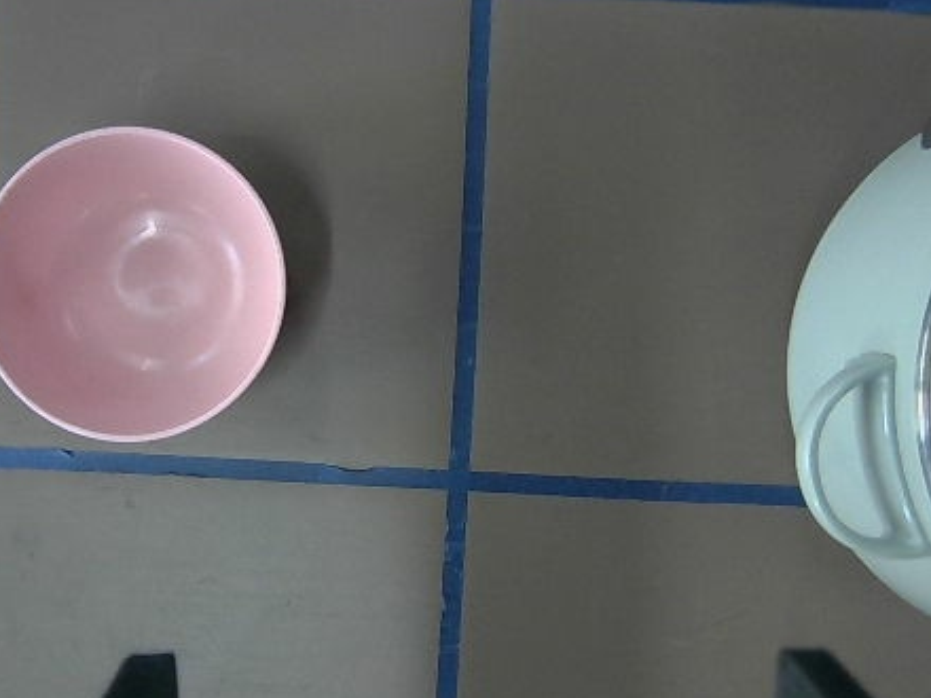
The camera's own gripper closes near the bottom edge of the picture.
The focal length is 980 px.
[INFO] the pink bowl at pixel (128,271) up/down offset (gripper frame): Up 0.05 m
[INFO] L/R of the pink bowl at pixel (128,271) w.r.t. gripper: Left
